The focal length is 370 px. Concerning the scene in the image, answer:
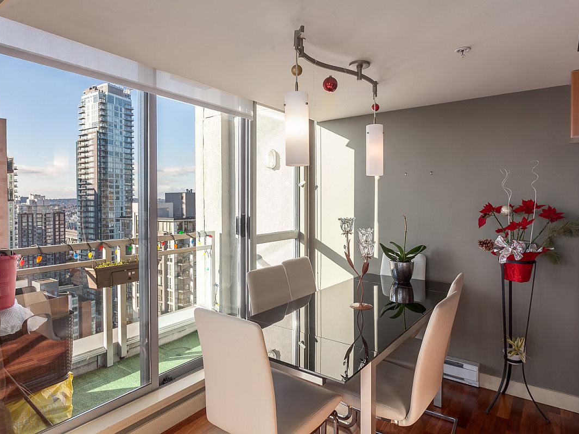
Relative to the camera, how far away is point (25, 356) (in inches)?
74.0

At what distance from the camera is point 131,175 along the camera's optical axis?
2.35 metres

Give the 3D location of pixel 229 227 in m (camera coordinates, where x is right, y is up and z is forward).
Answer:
(-0.50, -0.09, 3.11)

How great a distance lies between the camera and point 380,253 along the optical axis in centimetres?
344

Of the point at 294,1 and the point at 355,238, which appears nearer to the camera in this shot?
the point at 294,1

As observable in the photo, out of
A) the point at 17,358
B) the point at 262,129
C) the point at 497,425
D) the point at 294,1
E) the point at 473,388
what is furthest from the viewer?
the point at 262,129

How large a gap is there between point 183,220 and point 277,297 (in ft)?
2.84

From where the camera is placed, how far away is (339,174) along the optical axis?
3.71 m

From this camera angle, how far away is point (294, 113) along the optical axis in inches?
68.4

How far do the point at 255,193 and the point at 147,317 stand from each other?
4.33 ft

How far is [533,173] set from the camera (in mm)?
2735

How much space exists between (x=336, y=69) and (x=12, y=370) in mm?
2244

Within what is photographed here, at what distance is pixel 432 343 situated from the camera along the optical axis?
66.7 inches

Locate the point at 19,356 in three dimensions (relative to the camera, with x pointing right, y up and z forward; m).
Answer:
(-1.34, -0.69, 1.86)

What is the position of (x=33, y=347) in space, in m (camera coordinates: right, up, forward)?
(-1.30, -0.66, 1.91)

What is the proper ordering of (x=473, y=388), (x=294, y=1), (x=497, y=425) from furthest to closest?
(x=473, y=388) → (x=497, y=425) → (x=294, y=1)

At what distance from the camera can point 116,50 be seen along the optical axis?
6.70 ft

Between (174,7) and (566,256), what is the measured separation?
287 centimetres

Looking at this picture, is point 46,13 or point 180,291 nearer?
point 46,13

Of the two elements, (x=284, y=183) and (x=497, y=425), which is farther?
(x=284, y=183)

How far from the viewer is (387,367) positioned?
210cm

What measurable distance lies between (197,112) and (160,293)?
1323 mm

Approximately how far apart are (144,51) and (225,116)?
1.00m
